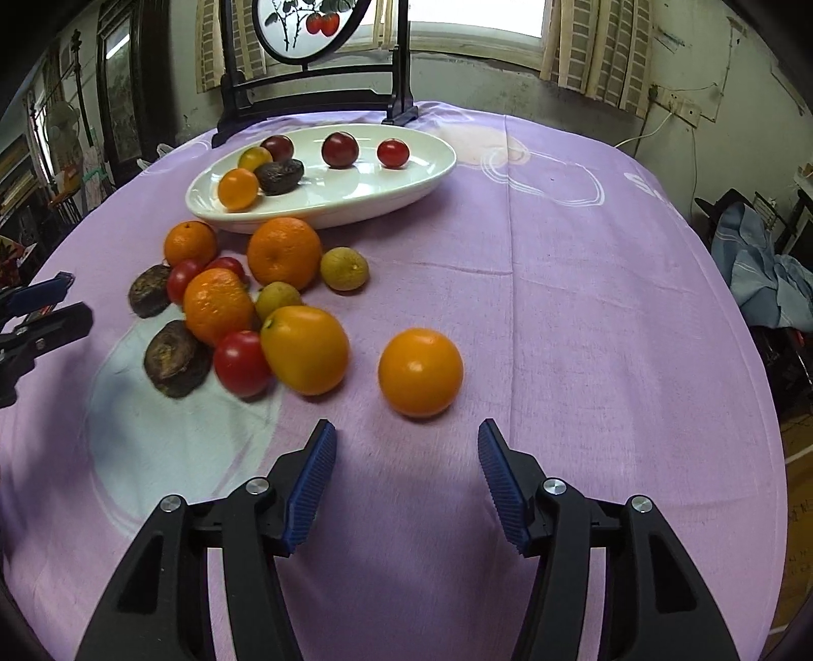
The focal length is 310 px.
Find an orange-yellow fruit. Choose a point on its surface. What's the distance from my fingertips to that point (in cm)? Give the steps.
Where the fingertips would meet: at (410, 432), depth ≈ 12.9 cm
Orange-yellow fruit: at (421, 363), depth ≈ 11.8 cm
Forward = object depth - fingertip depth = 11.8 - 12.9 = -1.1 cm
Right of the fingertips ≈ 0.4 cm
Down from the fingertips ≈ -3.0 cm
Total distance = √(forward² + right² + down²) = √((-1.1)² + 0.4² + (-3.0)²) = 3.2 cm
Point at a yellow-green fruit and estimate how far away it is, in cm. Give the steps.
Pixel: (343, 269)
Edges: (320, 269), (368, 269)
Size in pixels = 368 - 320 = 48 px
Real size ≈ 2.7 cm
Depth = focal length × real size / size in pixels = 310 × 2.7 / 48 = 17.4 cm
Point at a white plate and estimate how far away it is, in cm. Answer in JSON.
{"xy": [320, 205], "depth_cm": 16.8}
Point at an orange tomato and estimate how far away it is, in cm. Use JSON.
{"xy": [238, 189], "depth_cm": 20.1}
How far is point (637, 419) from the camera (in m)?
0.129
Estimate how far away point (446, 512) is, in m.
0.109
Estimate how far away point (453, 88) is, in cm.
77.2
